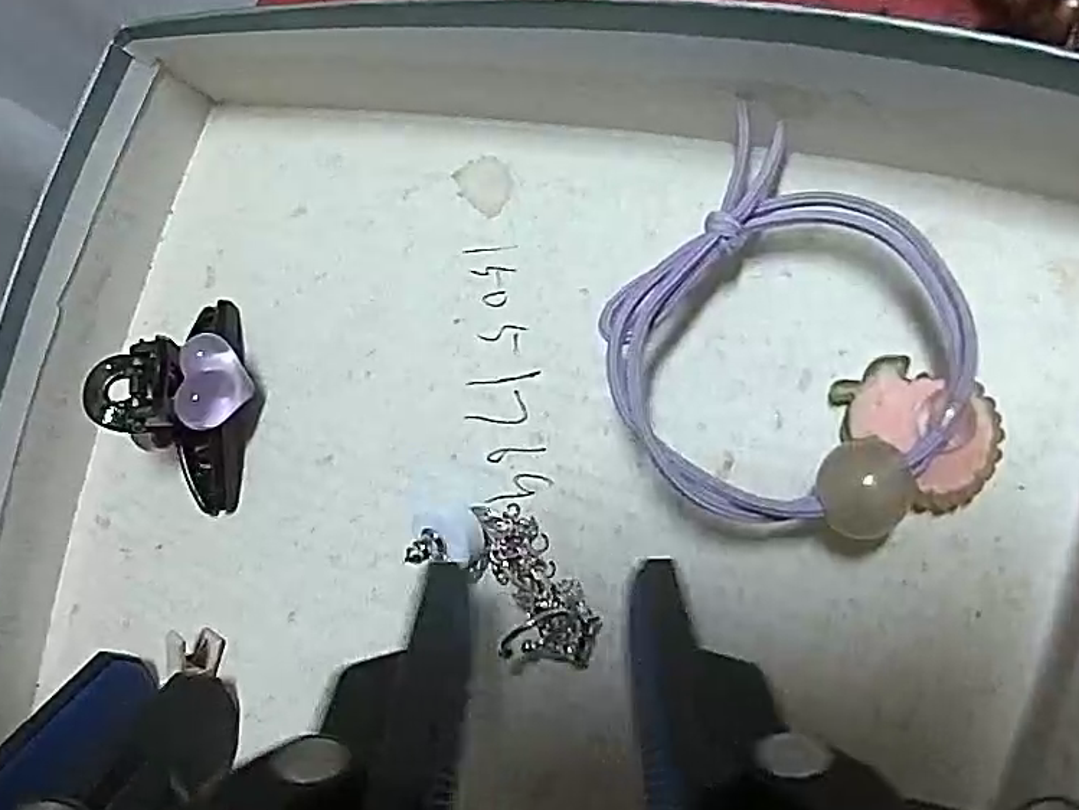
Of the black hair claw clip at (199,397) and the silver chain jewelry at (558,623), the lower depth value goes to the silver chain jewelry.
